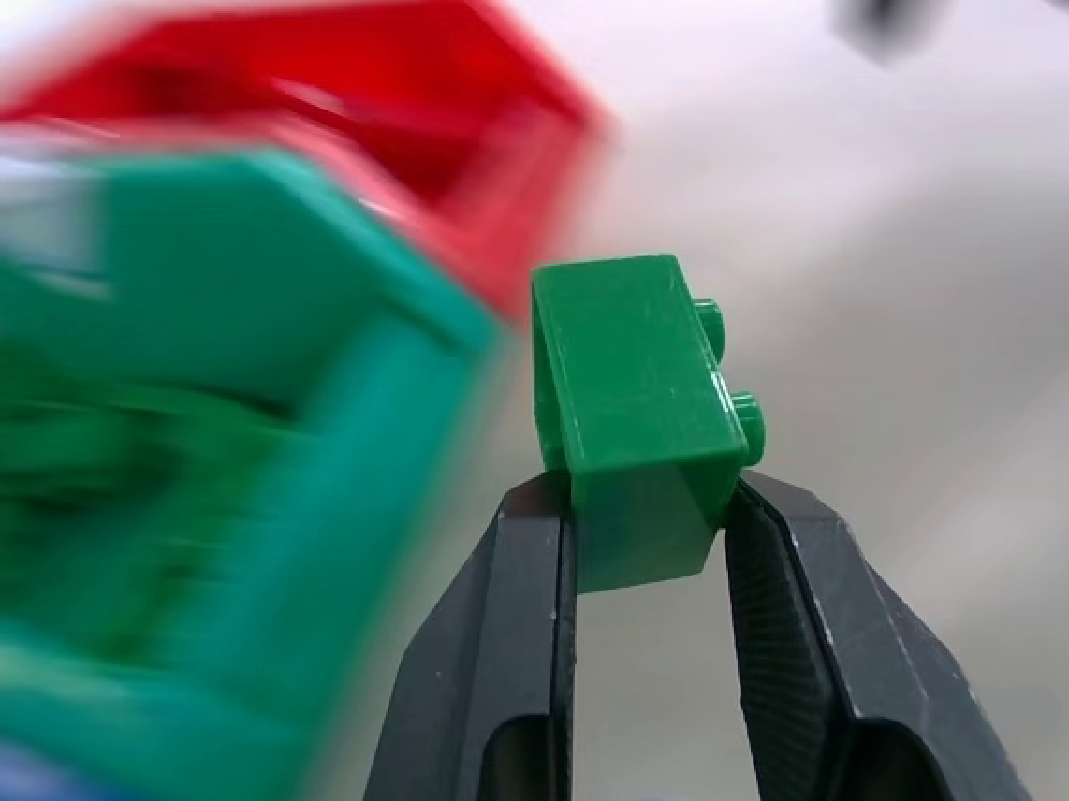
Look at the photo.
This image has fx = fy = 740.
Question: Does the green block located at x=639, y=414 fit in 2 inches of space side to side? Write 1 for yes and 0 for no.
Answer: 1

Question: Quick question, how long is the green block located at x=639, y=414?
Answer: 4.5 centimetres.

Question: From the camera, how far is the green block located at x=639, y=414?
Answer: 8.6 centimetres.

